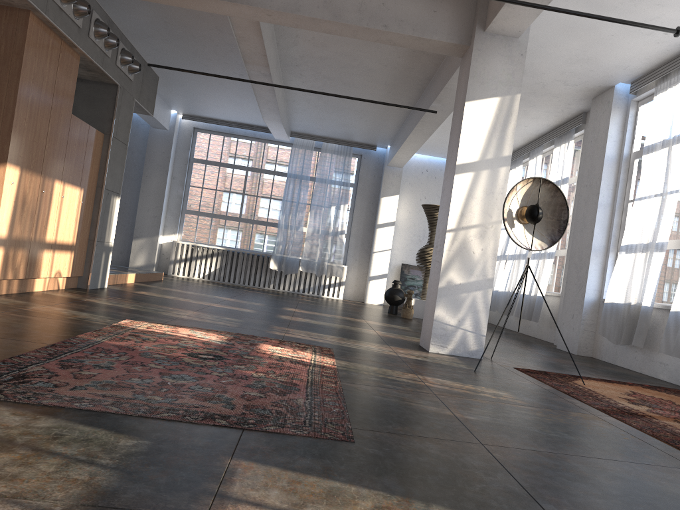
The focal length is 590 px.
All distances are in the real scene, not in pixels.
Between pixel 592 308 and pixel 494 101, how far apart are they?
380 cm

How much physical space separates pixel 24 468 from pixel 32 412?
612 millimetres

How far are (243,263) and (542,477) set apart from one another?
41.7 ft

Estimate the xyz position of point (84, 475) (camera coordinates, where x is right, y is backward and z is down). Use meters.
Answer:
(-0.84, -1.76, 0.62)

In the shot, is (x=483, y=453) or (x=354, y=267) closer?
(x=483, y=453)

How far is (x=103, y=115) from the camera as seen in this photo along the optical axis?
7725 mm

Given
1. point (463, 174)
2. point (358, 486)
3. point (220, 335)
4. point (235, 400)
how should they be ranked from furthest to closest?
point (463, 174), point (220, 335), point (235, 400), point (358, 486)

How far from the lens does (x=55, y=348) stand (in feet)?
11.6

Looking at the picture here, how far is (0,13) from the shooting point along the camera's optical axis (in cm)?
548

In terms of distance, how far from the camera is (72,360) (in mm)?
3263

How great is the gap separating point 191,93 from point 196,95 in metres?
0.13

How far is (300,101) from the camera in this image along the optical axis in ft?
38.7

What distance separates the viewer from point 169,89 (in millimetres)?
12338

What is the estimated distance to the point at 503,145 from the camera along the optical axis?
6309 mm

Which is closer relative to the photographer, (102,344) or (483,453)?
(483,453)

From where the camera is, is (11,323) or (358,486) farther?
(11,323)

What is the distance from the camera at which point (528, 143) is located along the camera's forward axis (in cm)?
1252

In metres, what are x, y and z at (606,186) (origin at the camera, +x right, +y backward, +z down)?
(3.52, -8.57, -1.18)

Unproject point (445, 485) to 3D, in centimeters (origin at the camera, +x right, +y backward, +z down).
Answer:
(29, -214, 79)

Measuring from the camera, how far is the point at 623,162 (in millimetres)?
8510

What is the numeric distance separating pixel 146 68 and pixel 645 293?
7565 mm

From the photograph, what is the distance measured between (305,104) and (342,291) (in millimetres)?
4824

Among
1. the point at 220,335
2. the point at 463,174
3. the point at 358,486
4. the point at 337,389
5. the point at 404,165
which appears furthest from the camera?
the point at 404,165
